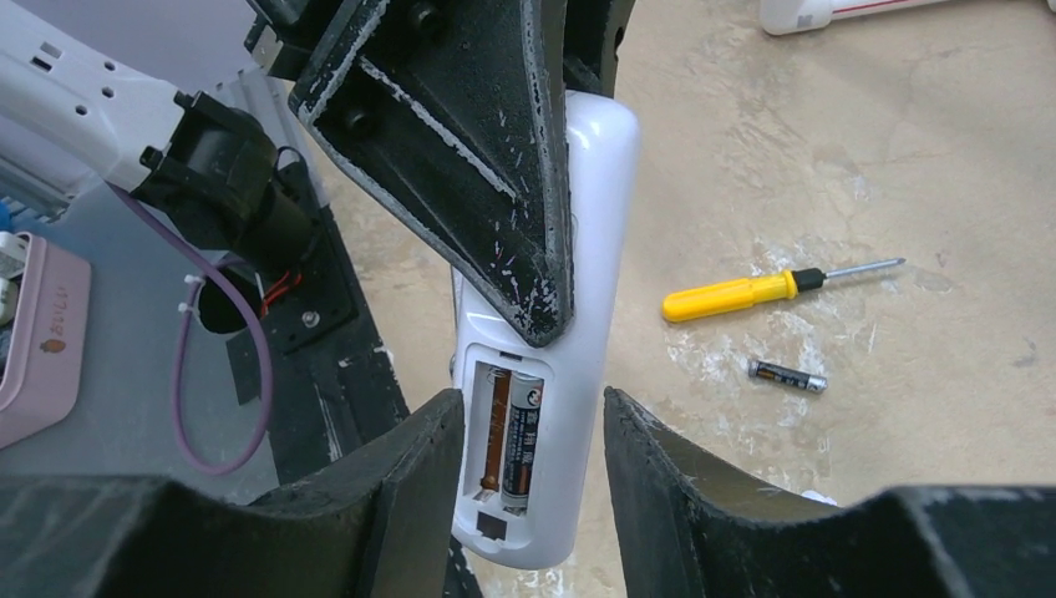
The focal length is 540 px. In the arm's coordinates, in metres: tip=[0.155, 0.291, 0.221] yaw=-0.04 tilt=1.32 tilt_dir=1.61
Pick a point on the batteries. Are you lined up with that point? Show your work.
Batteries: pixel (513, 430)
Spot straight below the gripper: (532, 403)
Offset right in the picture ~ -0.009 m
Offset up in the picture ~ -0.005 m
Picture right, in the arm's axes = (cos(yaw), sin(yaw)) = (cos(-0.04), sin(-0.04)) = (0.999, -0.040)
Picture up, in the arm's axes = (-sin(yaw), cos(yaw)) = (0.040, 0.999)
Move = offset right * picture right + offset up * picture up = -0.009 * (0.999, -0.040) + (-0.005) * (0.040, 0.999) = (-0.009, -0.005) m
Goal = tip + move = (0.155, 0.291) + (-0.009, -0.005) = (0.146, 0.286) m
Length of the move = sqrt((-0.009)**2 + (-0.005)**2) = 0.010 m
Lined up (within 0.02 m)? 0.010 < 0.02, so yes
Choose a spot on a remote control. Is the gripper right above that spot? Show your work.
Remote control: pixel (602, 273)
Spot straight below the gripper: (532, 403)
Offset right in the picture ~ 0.024 m
Offset up in the picture ~ 0.026 m
Picture right, in the arm's axes = (cos(yaw), sin(yaw)) = (cos(-0.04), sin(-0.04)) = (0.999, -0.040)
Picture up, in the arm's axes = (-sin(yaw), cos(yaw)) = (0.040, 0.999)
Move = offset right * picture right + offset up * picture up = 0.024 * (0.999, -0.040) + 0.026 * (0.040, 0.999) = (0.025, 0.025) m
Goal = tip + move = (0.155, 0.291) + (0.025, 0.025) = (0.180, 0.316) m
Length of the move = sqrt(0.025**2 + 0.025**2) = 0.035 m
Lined up (within 0.02 m)? 0.035 >= 0.02, so no
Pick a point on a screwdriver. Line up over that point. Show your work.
Screwdriver: pixel (746, 293)
Spot straight below the gripper: (532, 403)
Offset right in the picture ~ 0.084 m
Offset up in the picture ~ 0.118 m
Picture right, in the arm's axes = (cos(yaw), sin(yaw)) = (cos(-0.04), sin(-0.04)) = (0.999, -0.040)
Picture up, in the arm's axes = (-sin(yaw), cos(yaw)) = (0.040, 0.999)
Move = offset right * picture right + offset up * picture up = 0.084 * (0.999, -0.040) + 0.118 * (0.040, 0.999) = (0.089, 0.115) m
Goal = tip + move = (0.155, 0.291) + (0.089, 0.115) = (0.244, 0.406) m
Length of the move = sqrt(0.089**2 + 0.115**2) = 0.145 m
Lined up to begin with (within 0.02 m)? 0.145 >= 0.02, so no
